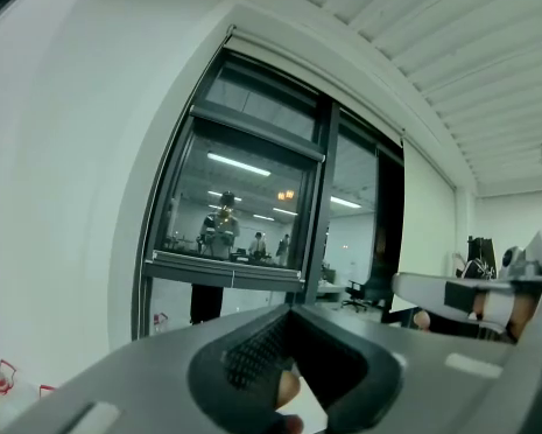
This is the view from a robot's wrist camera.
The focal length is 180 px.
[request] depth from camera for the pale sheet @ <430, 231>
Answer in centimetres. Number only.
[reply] 136.9
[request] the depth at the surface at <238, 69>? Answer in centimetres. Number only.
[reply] 103.1
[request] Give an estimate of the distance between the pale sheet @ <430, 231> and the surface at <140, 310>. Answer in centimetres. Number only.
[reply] 236.1
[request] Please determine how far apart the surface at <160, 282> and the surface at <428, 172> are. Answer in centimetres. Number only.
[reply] 257.2
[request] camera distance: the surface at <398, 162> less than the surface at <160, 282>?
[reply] no
